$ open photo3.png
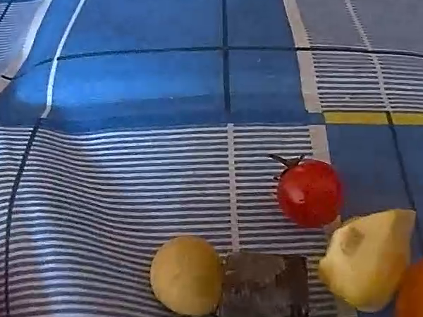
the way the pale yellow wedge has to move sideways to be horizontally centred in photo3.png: left.
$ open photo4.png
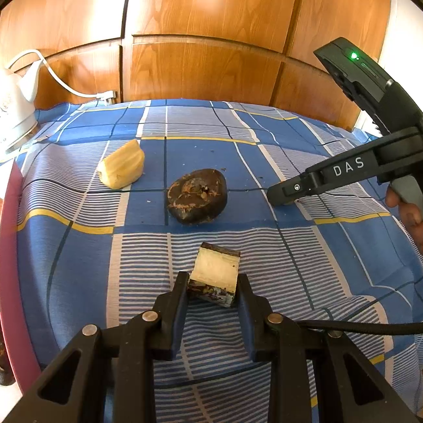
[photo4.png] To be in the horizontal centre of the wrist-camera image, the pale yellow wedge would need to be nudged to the right.
